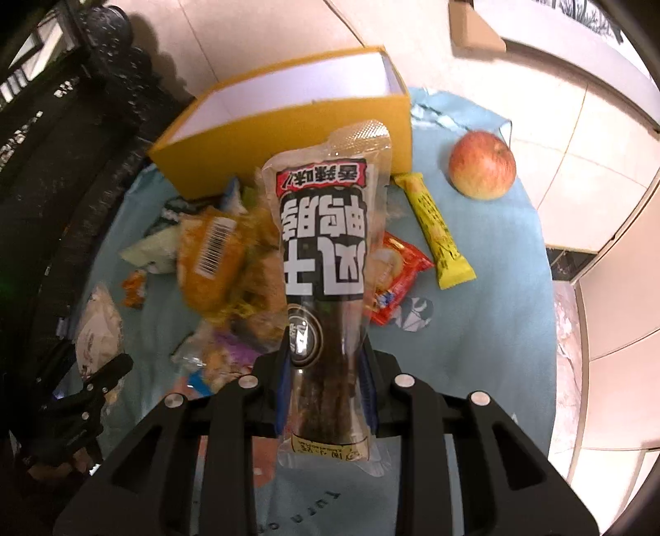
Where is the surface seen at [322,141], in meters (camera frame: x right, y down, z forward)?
(-0.005, -0.131, 0.235)

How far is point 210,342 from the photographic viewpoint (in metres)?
0.207

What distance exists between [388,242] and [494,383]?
6.19 inches

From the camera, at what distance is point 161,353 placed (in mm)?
243

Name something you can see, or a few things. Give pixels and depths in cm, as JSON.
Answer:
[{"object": "yellow bar", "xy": [439, 231], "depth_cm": 22.1}, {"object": "red-yellow apple", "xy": [482, 165], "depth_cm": 19.8}, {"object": "red packet", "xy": [396, 272], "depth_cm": 20.9}, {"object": "open yellow box", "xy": [289, 128], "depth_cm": 22.2}]

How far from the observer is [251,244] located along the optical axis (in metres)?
0.212

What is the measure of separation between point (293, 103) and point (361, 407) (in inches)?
18.66

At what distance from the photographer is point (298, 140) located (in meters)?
0.236

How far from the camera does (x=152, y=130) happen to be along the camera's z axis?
0.423 meters

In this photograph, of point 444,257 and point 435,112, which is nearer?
point 444,257

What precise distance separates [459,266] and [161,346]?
0.335 metres

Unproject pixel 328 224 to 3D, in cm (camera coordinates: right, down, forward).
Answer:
(0.0, -1.7, 9.6)

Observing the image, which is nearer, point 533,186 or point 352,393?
point 352,393

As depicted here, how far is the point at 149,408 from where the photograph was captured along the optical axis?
0.208m

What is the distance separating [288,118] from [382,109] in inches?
3.53

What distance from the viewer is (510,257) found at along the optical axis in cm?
20.7

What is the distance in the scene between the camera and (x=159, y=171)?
0.417 metres

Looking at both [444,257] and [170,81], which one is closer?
[444,257]
